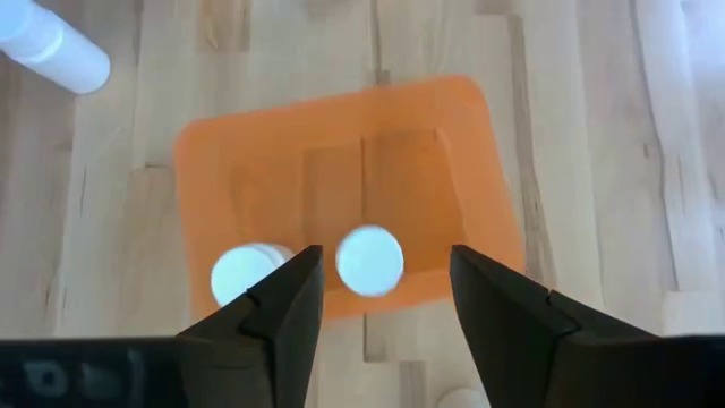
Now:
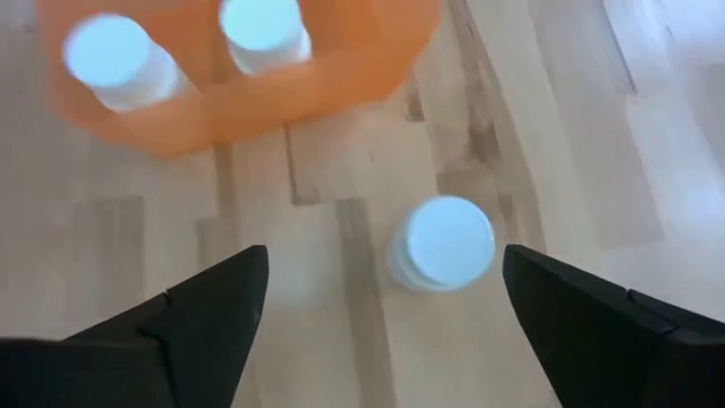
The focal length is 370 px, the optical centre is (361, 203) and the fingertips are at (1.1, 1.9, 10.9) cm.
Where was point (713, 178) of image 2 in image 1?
out of view
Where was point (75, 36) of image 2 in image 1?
[217, 266]
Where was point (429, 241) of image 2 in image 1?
out of view
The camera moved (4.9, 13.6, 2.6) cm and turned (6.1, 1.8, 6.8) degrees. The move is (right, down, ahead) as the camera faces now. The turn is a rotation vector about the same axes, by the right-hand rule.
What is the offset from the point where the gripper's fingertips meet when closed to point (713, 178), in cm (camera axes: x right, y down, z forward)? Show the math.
In image 1: out of view, so can't triangulate
Depth by eye ≈ 23.0 cm
Right of the camera ≈ 22.2 cm
Down from the camera ≈ -1.5 cm
Offset = (right, down, depth) - fingertips = (22.2, -1.5, 23.0) - (1.1, 1.9, 10.9) = (21.1, -3.4, 12.1) cm
Between the fingers? no
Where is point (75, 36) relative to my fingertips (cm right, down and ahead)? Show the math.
In image 1: (217, 266)
Lens distortion: small
With the camera's turn undone = (217, 266) rotated by (-6.1, -1.8, -6.8) degrees = (211, 327)
Parallax in y = 327 - 36 = 291 px
Pixels from centre = 327 - 203 = 124 px
Depth = (focal length * move down - pixels from centre * move ahead) / parallax = (370 * 13.6 - 124 * 2.6) / 291 = (5032 - 322.4) / 291 = 4709.6 / 291 = 16.2 cm
Right of the camera ≈ -12.7 cm
Down from the camera ≈ -7.4 cm
Offset = (right, down, depth) - fingertips = (-12.7, -7.4, 16.2) - (1.1, 1.9, 10.9) = (-13.8, -9.3, 5.3) cm
Between the fingers? no
